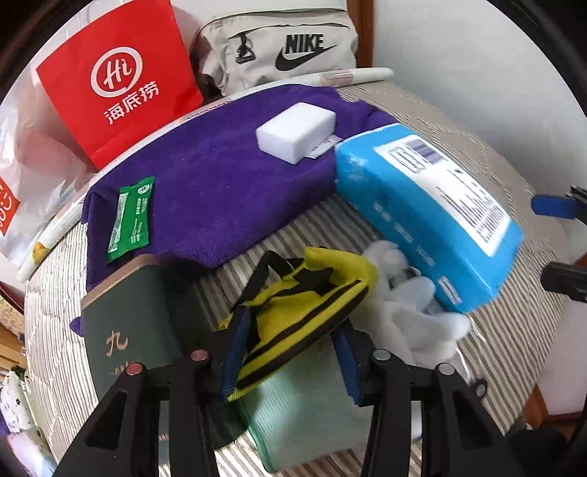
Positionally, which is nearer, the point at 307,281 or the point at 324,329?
the point at 324,329

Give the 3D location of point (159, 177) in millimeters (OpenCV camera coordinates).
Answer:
(-168, -99, 242)

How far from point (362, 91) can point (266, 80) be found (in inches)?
7.49

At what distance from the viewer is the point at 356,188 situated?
168 mm

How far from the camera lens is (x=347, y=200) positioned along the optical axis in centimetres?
19.2

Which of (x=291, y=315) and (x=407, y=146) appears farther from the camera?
(x=407, y=146)

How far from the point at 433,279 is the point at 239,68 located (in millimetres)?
401

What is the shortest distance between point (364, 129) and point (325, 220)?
0.12m

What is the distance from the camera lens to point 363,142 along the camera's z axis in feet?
0.50

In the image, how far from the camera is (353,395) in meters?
0.07

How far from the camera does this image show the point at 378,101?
31.6cm

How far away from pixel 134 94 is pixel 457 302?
46.5cm

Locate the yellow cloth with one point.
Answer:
[301,297]

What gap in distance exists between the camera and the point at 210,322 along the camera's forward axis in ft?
0.52

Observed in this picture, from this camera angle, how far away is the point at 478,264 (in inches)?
3.93

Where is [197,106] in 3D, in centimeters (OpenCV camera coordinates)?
(-16.1, -25.9, 30.7)

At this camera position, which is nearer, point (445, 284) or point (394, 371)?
point (394, 371)

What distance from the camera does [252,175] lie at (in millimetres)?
218
